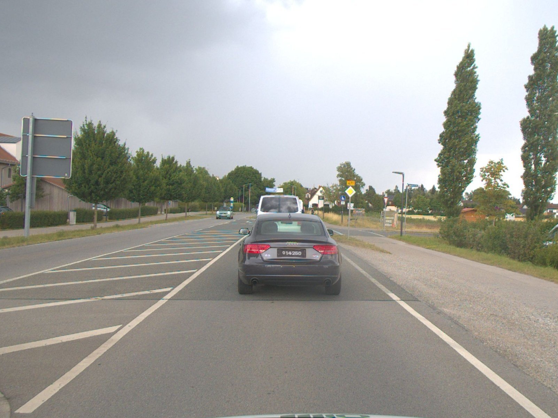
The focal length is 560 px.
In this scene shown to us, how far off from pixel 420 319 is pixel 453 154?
42.9 m

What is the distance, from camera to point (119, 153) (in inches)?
1631

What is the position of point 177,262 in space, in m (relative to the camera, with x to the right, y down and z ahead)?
(-2.74, 1.38, 15.33)

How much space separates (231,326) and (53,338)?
6.90 ft

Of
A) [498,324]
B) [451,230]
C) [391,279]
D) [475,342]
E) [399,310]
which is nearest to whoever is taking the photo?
[475,342]

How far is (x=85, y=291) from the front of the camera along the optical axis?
1017 cm

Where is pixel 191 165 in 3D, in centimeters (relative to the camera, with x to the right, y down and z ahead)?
(-1188, -566, 7717)

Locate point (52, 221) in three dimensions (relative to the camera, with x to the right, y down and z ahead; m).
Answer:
(-18.88, 0.98, 47.60)

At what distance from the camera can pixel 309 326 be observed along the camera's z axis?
285 inches

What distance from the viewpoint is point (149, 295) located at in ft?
31.5

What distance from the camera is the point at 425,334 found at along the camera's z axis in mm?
6792

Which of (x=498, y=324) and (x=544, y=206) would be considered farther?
(x=544, y=206)

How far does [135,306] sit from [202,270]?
16.4ft

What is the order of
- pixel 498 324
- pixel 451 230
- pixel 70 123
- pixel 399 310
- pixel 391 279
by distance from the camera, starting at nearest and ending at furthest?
pixel 498 324, pixel 399 310, pixel 391 279, pixel 70 123, pixel 451 230

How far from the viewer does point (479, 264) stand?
1867cm

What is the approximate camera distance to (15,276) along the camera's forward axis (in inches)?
473

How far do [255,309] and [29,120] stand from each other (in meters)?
24.1

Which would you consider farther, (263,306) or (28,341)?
(263,306)

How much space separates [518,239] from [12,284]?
2167 centimetres

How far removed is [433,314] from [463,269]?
9.04m

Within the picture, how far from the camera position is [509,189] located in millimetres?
32719

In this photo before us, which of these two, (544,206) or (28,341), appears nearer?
(28,341)

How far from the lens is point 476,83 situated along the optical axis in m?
46.9
